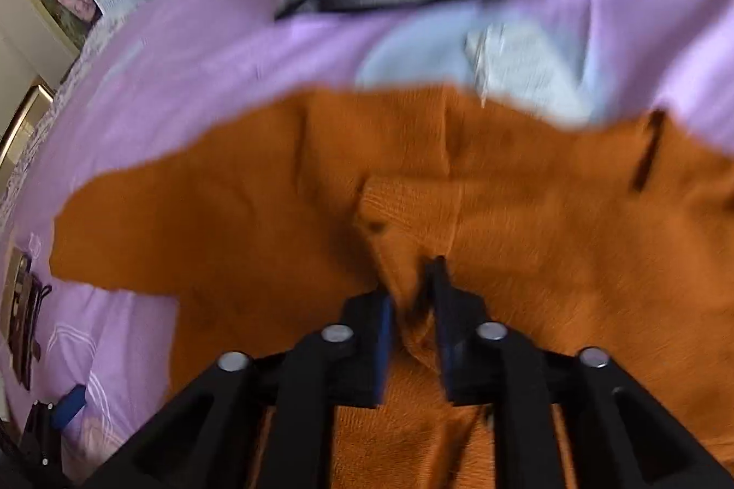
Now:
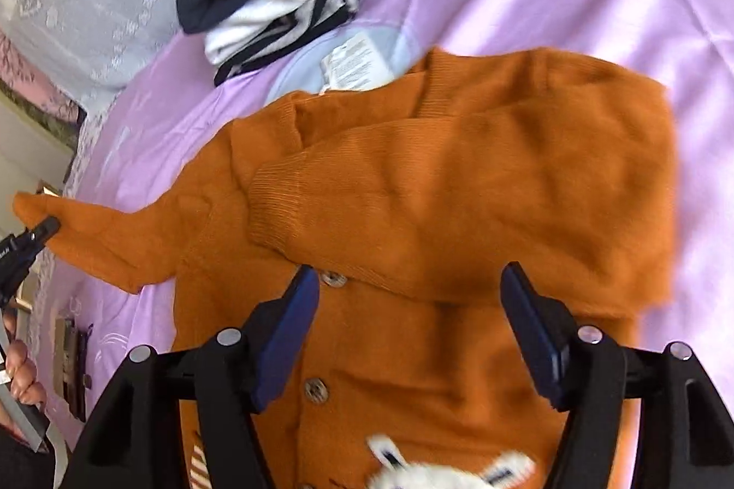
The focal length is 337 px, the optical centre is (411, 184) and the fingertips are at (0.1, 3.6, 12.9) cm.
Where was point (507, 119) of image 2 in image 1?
out of view
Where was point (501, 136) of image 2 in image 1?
out of view
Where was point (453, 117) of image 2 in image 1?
[682, 211]
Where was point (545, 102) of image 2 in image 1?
out of view
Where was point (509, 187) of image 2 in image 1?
out of view
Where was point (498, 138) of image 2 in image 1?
[731, 256]
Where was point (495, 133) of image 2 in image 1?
[728, 248]
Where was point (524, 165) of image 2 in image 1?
out of view
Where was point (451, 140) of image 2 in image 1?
[682, 242]
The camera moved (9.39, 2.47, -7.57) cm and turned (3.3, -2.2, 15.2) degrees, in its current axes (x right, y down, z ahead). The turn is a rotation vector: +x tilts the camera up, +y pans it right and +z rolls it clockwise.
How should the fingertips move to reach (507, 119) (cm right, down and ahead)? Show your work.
Same point in image 1: out of view, so can't triangulate
Depth by eye ≈ 15.5 cm
Right of the camera ≈ 4.6 cm
Down from the camera ≈ -3.1 cm
Offset = (right, down, depth) - fingertips = (4.6, -3.1, 15.5) - (0.1, 3.6, 12.9) = (4.5, -6.7, 2.6) cm
Between the fingers? no
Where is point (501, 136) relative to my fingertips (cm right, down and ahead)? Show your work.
Same point in image 1: out of view, so can't triangulate
Depth by eye ≈ 15.2 cm
Right of the camera = (x - centre x) · depth / focal length = (501 - 411) · 15.2 / 337 = 4.1 cm
Down from the camera = (y - centre y) · depth / focal length = (136 - 184) · 15.2 / 337 = -2.2 cm
Offset = (right, down, depth) - fingertips = (4.1, -2.2, 15.2) - (0.1, 3.6, 12.9) = (4.0, -5.8, 2.3) cm
Between the fingers? no
